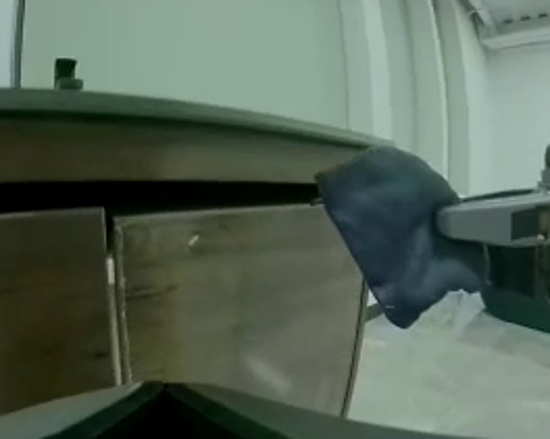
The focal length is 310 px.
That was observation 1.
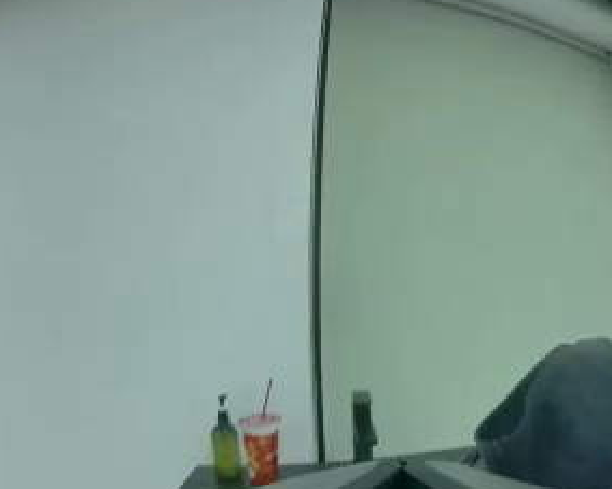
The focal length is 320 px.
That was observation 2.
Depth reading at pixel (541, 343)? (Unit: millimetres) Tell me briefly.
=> It's about 928 mm away.
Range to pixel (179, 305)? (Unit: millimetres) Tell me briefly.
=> Maybe 832 mm.
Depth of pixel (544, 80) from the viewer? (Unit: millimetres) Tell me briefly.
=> 1134 mm from the camera.
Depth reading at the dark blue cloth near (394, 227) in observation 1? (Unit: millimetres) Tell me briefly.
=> I'd estimate 273 mm.
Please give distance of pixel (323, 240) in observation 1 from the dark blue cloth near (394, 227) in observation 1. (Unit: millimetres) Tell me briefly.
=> Roughly 153 mm in a straight line.
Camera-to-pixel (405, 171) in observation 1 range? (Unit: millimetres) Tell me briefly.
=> It's roughly 281 mm from the lens.
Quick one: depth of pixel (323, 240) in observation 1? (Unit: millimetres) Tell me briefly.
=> The camera is 420 mm from pixel (323, 240) in observation 1.
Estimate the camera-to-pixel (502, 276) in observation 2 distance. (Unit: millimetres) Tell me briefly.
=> Pixel (502, 276) in observation 2 sits about 984 mm away.
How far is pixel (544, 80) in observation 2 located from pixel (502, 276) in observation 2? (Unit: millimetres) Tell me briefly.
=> That's roughly 937 mm.
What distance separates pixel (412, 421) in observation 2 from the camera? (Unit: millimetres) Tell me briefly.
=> Pixel (412, 421) in observation 2 sits about 913 mm away.
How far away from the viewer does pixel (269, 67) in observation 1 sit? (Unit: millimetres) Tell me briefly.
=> The camera is 1272 mm from pixel (269, 67) in observation 1.
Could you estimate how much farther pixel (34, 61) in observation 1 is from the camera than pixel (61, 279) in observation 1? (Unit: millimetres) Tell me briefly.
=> About 471 mm further away.
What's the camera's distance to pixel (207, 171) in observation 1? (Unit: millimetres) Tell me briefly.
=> Roughly 269 mm from the viewpoint.
